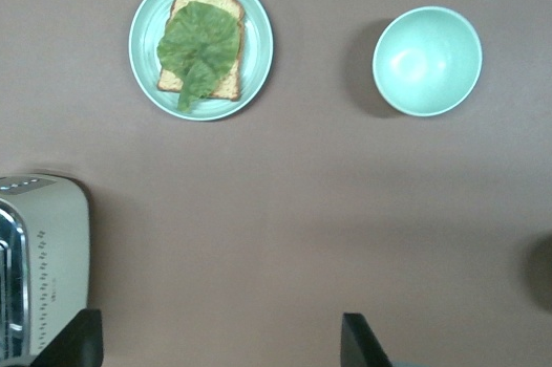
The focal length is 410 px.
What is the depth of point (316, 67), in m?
0.575
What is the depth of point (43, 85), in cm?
60.2
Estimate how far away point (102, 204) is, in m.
0.626
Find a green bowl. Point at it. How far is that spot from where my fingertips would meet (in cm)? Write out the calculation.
Where the fingertips would meet: pixel (222, 335), depth ≈ 16.4 cm
Green bowl: pixel (427, 59), depth ≈ 55.2 cm
Ahead = object depth - fingertip depth = 55.2 - 16.4 = 38.8 cm
Right of the fingertips ≈ 25.6 cm
Down from the fingertips ≈ -23.0 cm
Straight-line distance = √(ahead² + right² + down²) = √(38.8² + 25.6² + (-23.0)²) = 51.9 cm
